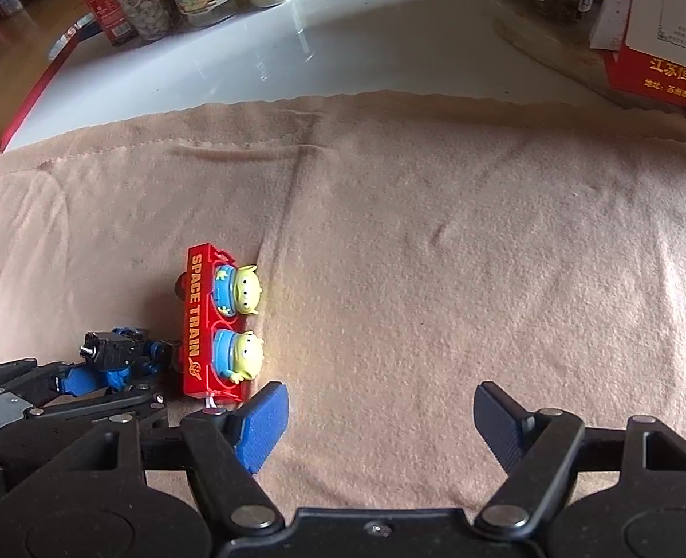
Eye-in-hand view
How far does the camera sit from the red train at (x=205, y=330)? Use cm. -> approx. 21.6 centimetres
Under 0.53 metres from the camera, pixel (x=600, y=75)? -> yes
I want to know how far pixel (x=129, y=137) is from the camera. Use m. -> approx. 0.361 metres
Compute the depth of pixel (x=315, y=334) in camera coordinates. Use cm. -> approx. 24.3 centimetres
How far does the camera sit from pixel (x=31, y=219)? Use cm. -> approx. 35.2 centimetres
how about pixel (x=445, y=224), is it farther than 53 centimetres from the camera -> no
